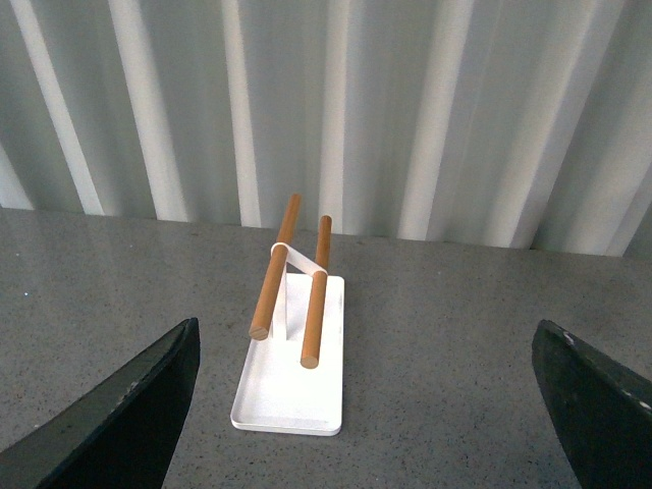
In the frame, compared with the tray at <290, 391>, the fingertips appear higher.
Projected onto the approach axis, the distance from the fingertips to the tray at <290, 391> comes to 8.5in.
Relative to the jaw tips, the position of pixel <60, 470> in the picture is lower.
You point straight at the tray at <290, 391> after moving 1.8in to the left and 10.7in down.
